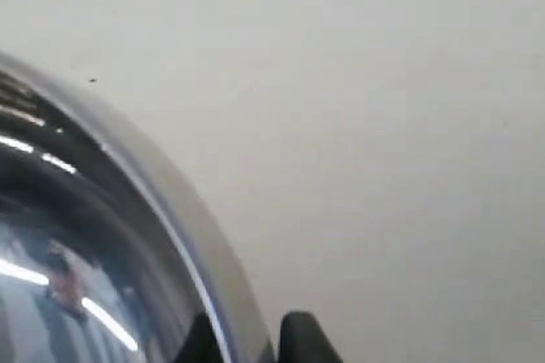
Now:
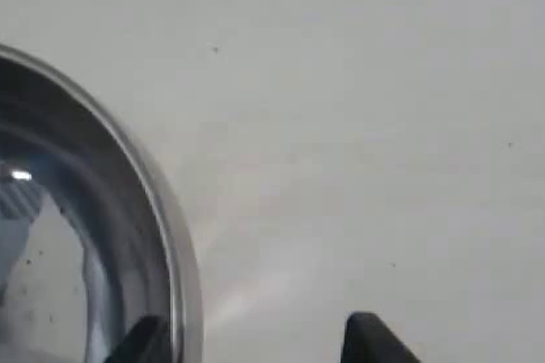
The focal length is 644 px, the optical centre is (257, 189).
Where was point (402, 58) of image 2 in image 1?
out of view
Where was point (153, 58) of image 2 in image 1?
out of view
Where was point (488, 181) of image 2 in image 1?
out of view
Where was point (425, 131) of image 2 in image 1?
out of view
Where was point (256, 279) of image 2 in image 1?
out of view
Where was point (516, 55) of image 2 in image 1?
out of view
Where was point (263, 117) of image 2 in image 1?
out of view
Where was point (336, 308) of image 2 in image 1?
out of view
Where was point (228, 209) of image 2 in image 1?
out of view
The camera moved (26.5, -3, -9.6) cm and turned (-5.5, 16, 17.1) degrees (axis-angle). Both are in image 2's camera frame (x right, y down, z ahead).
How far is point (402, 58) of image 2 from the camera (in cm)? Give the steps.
Same point in image 1: out of view, so can't triangulate
Depth ≈ 19.8 cm
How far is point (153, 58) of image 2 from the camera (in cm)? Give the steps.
Same point in image 1: out of view, so can't triangulate
Depth ≈ 21.5 cm
